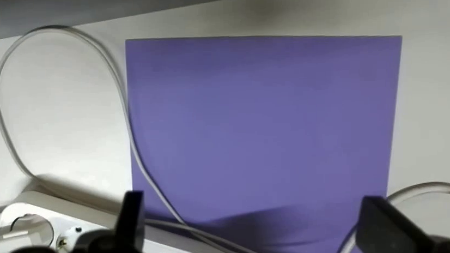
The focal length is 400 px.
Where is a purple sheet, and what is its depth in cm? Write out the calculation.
Pixel: (264, 116)
Endpoints: (143, 163), (389, 163)
Size in the image = 389 - 143 = 246 px
Real size ≈ 24.8 cm
Depth = focal length × real size / size in the image = 400 × 24.8 / 246 = 40.3 cm
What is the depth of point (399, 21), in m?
0.37
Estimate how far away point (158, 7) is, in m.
0.36
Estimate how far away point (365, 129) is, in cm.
39.3
